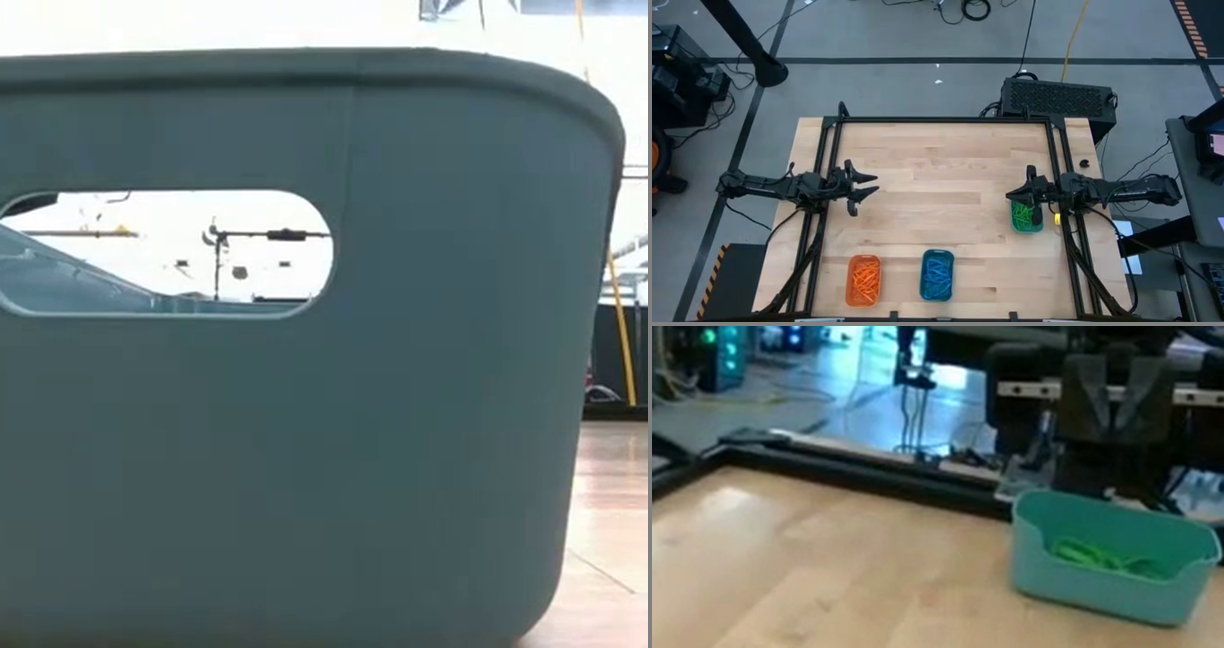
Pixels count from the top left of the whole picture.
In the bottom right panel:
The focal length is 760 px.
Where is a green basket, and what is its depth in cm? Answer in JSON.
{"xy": [1108, 586], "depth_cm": 55.1}
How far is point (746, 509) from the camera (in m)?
0.68
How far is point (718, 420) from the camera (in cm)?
440.4
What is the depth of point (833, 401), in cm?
505.7
